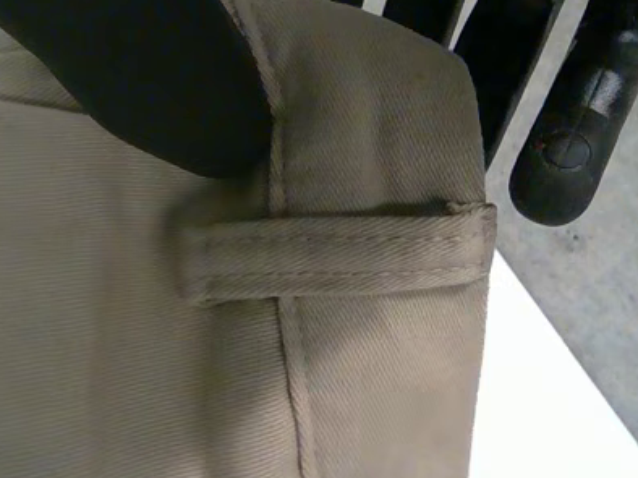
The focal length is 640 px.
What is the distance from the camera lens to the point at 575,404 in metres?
0.63

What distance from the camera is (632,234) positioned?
0.62m

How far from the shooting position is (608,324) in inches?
25.48

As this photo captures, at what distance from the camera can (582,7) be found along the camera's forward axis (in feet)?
2.01

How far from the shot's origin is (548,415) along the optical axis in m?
0.60

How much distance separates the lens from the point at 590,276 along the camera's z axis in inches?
25.59

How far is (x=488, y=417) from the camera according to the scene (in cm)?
56.2

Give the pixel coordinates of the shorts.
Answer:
[88,358]

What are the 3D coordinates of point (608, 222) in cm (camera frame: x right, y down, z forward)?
(29.3, -1.6, 63.1)

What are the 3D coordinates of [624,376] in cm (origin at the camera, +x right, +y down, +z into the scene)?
(31.5, 14.2, 64.6)

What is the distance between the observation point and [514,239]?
0.69 meters
